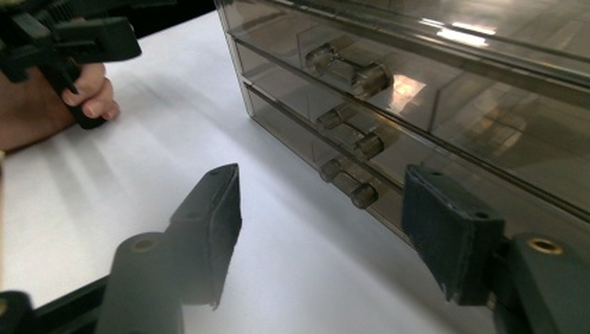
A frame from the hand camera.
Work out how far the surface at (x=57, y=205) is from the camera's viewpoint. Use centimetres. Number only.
21.4

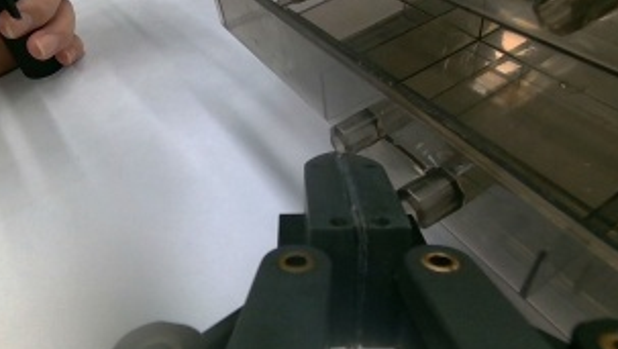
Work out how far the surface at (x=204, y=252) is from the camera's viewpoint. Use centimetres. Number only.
15.8

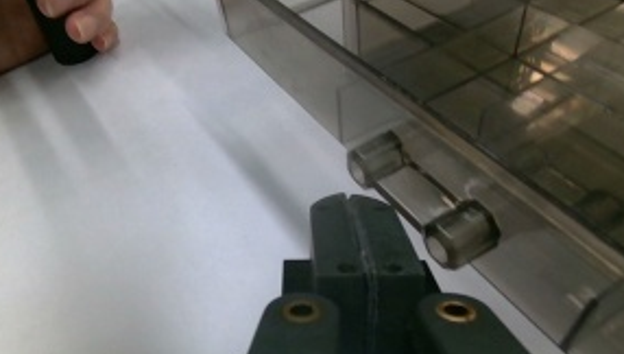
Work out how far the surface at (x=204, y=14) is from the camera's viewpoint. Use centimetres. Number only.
28.2

